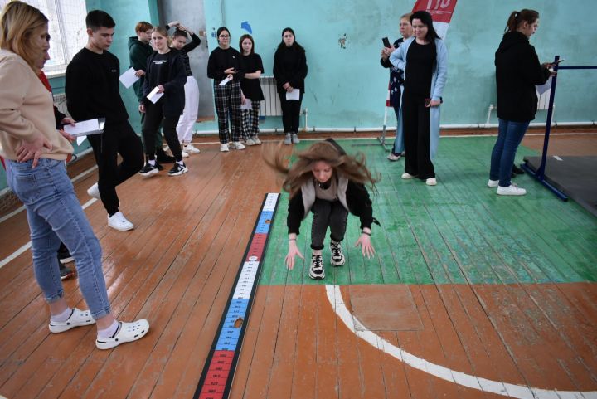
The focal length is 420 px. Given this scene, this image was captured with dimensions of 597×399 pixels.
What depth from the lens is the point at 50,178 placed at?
2014mm

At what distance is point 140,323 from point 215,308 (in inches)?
17.3

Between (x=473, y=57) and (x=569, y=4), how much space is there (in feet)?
5.22

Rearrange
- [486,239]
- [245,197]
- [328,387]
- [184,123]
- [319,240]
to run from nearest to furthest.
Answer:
1. [328,387]
2. [319,240]
3. [486,239]
4. [245,197]
5. [184,123]

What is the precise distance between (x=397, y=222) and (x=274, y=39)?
4362mm

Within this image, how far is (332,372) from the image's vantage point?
212 centimetres

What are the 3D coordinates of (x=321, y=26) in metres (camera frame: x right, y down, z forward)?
(0.36, -2.77, 6.78)

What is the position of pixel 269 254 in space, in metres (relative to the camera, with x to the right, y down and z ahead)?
(-0.23, 0.42, 3.28)

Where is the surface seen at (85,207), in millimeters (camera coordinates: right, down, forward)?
(-2174, 85, 4344)

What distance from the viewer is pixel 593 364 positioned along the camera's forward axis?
2143 mm

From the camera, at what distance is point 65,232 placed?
6.85 feet

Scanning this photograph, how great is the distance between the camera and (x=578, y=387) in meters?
2.00

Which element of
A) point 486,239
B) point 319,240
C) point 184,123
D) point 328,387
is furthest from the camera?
point 184,123

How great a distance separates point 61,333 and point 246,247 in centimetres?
139

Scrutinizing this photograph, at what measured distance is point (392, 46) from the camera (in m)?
5.41

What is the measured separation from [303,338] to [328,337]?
143 millimetres

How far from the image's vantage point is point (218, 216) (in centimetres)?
402

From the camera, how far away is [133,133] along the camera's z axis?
3.59m

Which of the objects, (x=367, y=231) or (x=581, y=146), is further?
(x=581, y=146)

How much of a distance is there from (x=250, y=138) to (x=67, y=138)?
4145 millimetres

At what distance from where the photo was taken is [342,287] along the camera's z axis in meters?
2.82

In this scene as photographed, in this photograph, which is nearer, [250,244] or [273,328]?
[273,328]

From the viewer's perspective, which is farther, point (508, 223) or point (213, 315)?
point (508, 223)
